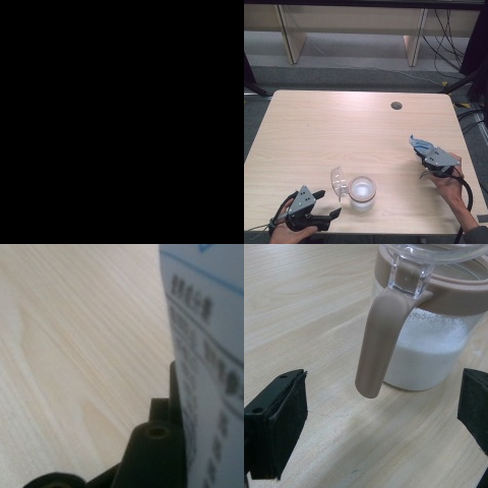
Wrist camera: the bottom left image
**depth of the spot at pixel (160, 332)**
27.6 cm.

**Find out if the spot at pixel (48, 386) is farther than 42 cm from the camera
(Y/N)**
N.

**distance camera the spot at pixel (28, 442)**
17.0 cm.

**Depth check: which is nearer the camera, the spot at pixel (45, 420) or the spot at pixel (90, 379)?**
The spot at pixel (45, 420).

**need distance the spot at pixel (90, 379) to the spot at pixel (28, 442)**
5.8 cm.

